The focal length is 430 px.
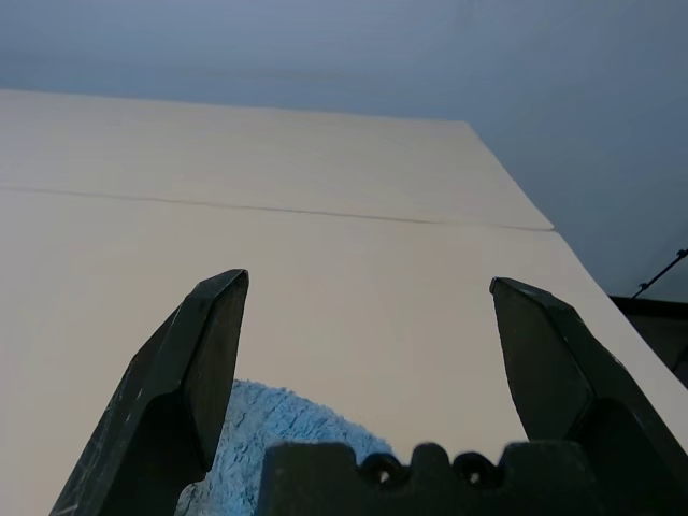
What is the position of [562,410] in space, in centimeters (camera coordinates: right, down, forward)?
(4.6, 3.1, 8.6)

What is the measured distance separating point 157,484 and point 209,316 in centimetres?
3.3

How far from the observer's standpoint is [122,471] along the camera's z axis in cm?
6.2

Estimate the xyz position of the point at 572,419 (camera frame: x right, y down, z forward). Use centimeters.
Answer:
(4.6, 3.2, 8.3)

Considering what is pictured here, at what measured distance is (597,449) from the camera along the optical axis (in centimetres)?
8.0

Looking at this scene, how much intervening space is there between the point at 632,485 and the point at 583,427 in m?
0.01

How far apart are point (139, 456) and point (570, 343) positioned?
0.273ft

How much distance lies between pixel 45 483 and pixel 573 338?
23.6 centimetres

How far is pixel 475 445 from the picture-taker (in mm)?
220

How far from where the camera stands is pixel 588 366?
3.21 inches

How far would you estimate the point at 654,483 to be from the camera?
0.222ft

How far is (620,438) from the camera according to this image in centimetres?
7.5

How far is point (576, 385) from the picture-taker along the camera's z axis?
0.269 feet

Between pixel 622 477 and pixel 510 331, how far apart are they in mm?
42

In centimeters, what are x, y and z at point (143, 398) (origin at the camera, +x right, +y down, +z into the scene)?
(-3.3, 2.4, 7.2)

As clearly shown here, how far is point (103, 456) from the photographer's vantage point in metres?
0.06

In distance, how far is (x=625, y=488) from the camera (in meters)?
0.07

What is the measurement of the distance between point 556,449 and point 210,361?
65mm
